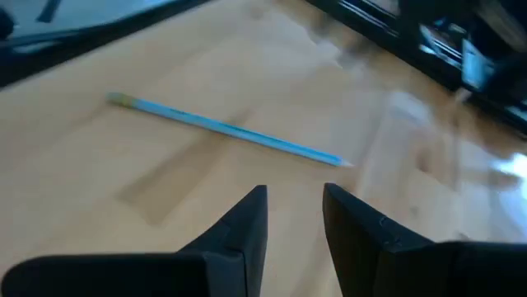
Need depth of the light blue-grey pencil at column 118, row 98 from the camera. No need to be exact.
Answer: ~0.19 meters
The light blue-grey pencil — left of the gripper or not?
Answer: Yes
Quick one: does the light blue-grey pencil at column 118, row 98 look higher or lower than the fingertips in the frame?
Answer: Higher
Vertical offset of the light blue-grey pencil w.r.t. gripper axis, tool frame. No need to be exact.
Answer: Up by 0.02 meters
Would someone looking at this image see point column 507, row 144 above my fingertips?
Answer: Yes
